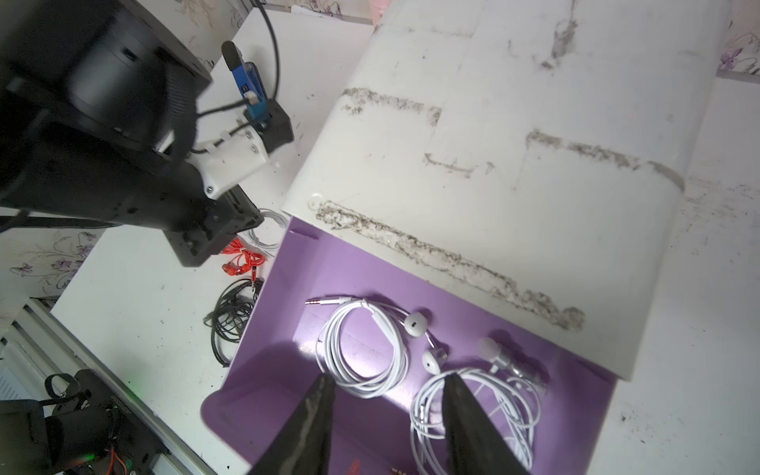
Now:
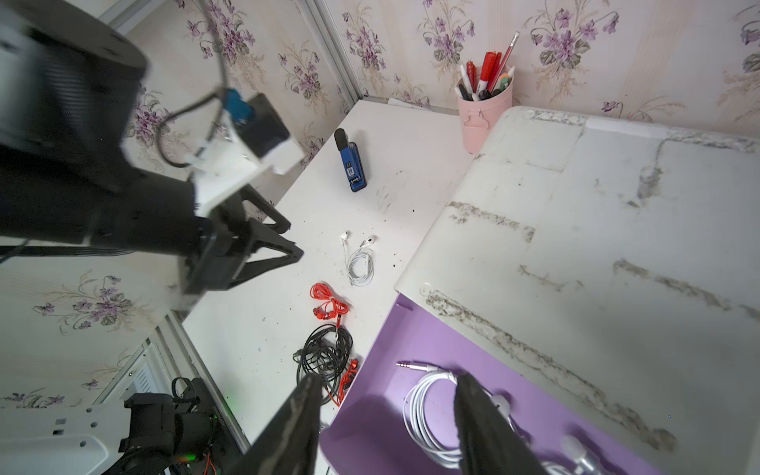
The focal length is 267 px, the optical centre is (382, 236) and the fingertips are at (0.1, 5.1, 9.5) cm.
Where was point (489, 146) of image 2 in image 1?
[388, 14]
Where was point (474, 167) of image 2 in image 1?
[372, 43]
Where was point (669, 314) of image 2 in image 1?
[581, 183]
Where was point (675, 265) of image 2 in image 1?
[586, 130]
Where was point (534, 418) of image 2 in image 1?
[452, 328]
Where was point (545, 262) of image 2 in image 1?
[453, 146]
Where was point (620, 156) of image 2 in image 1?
[534, 11]
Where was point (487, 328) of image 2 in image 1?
[388, 235]
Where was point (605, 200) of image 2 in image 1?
[518, 64]
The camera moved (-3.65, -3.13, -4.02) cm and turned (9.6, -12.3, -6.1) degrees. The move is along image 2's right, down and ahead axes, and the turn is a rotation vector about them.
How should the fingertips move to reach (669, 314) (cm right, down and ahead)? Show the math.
Same point in image 1: (581, 183)
Lens distortion: small, but non-square pixels can throw off triangulation
Depth by eye ≈ 14.2 cm
Right of the camera ≈ 15.3 cm
Down from the camera ≈ 3.9 cm
Offset = (right, down, depth) − fingertips = (15.3, 3.9, 14.2) − (0.1, 5.1, 9.5) = (15.2, -1.2, 4.7) cm
Would closing now pinch that exact spot? no
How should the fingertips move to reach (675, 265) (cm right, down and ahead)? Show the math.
Same point in image 1: (586, 130)
Lens distortion: small, but non-square pixels can throw off triangulation
Depth by eye ≈ 15.0 cm
Right of the camera = (x − centre x) × depth ÷ focal length = (675 − 382) × 15.0 ÷ 267 = 16.5 cm
Down from the camera = (y − centre y) × depth ÷ focal length = (265 − 236) × 15.0 ÷ 267 = 1.6 cm
Offset = (right, down, depth) − fingertips = (16.5, 1.6, 15.0) − (0.1, 5.1, 9.5) = (16.4, -3.5, 5.5) cm
Would closing now pinch that exact spot? no
